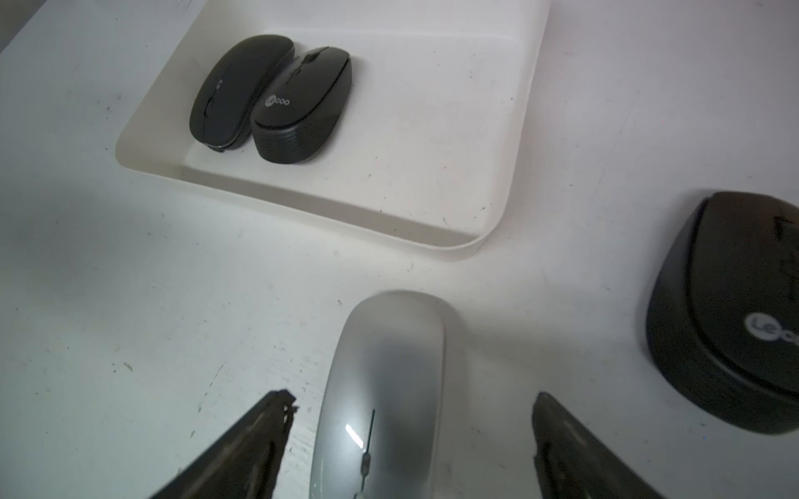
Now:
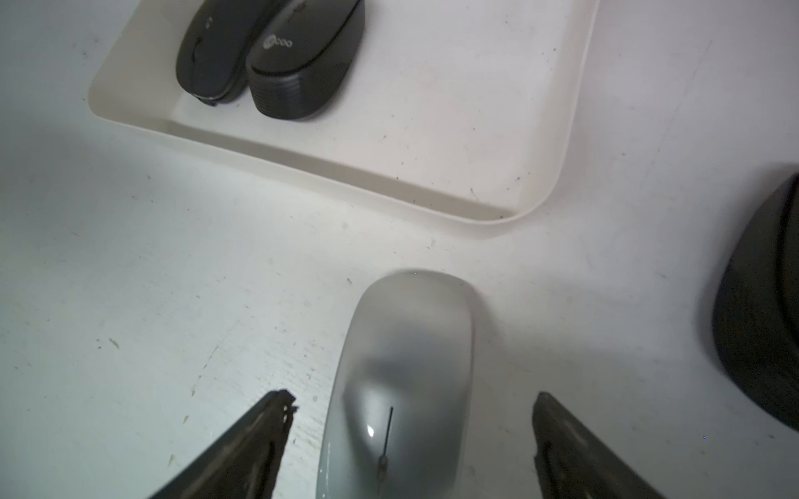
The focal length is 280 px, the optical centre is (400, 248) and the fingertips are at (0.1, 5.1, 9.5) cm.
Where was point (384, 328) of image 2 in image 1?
[369, 343]
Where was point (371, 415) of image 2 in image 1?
[356, 419]
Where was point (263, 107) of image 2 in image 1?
[265, 154]
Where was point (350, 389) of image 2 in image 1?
[338, 397]
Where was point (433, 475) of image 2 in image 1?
[409, 468]
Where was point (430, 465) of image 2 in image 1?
[406, 459]
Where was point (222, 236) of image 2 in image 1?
[227, 266]
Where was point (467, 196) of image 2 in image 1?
[441, 224]
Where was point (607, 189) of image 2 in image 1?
[558, 215]
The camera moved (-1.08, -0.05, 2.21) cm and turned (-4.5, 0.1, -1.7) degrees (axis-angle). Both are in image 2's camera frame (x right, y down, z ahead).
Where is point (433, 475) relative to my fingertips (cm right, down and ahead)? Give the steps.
Same point in image 1: (409, 468)
Lens distortion: small
Without the rotation = (409, 468) rotated by (4.5, -0.1, 1.7) degrees = (402, 435)
Shift in y = 435 - 475 = -40 px
Pixels from centre = 435 - 248 = 187 px
Depth = (focal length * move down - pixels from centre * move ahead) / shift = (280 * (-0.05) - 187 * 2.21) / (-40) = (-14 - 413.27) / (-40) = -427.27 / (-40) = 10.7 cm
Right of the camera ≈ 1.2 cm
Down from the camera ≈ 8.1 cm
Offset = (right, down, depth) - fingertips = (1.2, 8.1, 10.7) - (0.1, 5.1, 9.5) = (1.1, 3.0, 1.2) cm
Is that point where the fingertips would close? no
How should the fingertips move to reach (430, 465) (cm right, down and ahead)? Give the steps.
Same point in image 1: (406, 459)
Lens distortion: small
Without the rotation = (406, 459) rotated by (4.5, -0.1, 1.7) degrees = (400, 426)
Shift in y = 426 - 465 = -39 px
Pixels from centre = 426 - 248 = 178 px
Depth = (focal length * move down - pixels from centre * move ahead) / shift = (280 * (-0.05) - 178 * 2.21) / (-39) = (-14 - 393.38) / (-39) = -407.38 / (-39) = 10.4 cm
Right of the camera ≈ 1.1 cm
Down from the camera ≈ 7.5 cm
Offset = (right, down, depth) - fingertips = (1.1, 7.5, 10.4) - (0.1, 5.1, 9.5) = (1.0, 2.4, 0.9) cm
Is that point where the fingertips would close? no
